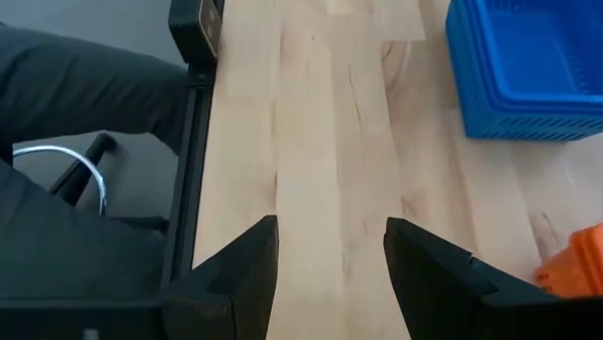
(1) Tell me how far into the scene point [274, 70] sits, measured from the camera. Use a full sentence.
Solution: Point [274, 70] appears at a camera distance of 11.4in.
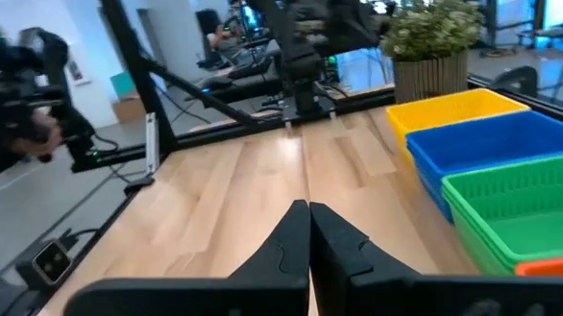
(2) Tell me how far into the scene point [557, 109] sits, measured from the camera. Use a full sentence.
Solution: Point [557, 109] appears at a camera distance of 19.0in.
